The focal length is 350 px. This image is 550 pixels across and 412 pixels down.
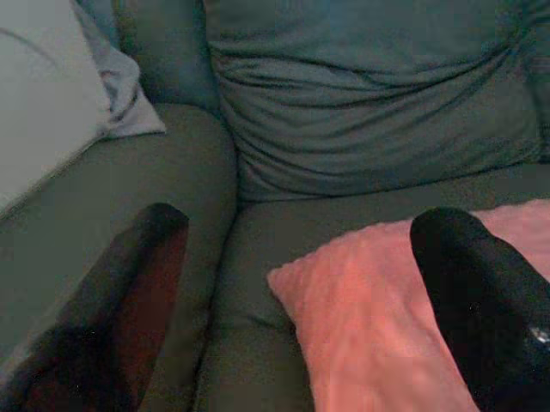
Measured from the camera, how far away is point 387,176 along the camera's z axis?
1.705 feet

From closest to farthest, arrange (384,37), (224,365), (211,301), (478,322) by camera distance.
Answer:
(478,322) → (224,365) → (211,301) → (384,37)

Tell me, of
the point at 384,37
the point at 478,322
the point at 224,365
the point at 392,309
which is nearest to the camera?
the point at 478,322

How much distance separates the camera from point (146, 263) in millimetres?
73

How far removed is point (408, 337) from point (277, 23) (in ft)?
1.468

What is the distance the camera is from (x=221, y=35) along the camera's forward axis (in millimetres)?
517

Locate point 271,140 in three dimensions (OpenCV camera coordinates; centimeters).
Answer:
(-0.8, -10.1, 51.8)

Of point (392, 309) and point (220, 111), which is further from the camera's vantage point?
point (220, 111)

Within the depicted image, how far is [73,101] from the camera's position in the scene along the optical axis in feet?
1.192

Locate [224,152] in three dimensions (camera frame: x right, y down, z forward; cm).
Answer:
(-7.6, -8.1, 50.5)

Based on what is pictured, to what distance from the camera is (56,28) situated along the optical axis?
0.353 metres

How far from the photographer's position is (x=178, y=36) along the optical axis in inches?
21.17

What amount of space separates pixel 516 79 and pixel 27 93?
2.097 ft

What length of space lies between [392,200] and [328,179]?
9.5cm

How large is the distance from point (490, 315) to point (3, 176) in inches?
13.08

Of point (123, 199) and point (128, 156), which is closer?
point (123, 199)

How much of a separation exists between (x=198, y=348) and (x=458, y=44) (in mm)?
521

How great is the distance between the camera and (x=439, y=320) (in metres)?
0.089

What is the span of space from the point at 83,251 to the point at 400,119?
0.436m

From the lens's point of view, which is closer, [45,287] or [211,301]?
[45,287]

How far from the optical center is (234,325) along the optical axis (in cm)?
31.6

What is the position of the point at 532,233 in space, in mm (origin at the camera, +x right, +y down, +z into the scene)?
(178, 17, 243)

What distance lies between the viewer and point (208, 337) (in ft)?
1.000
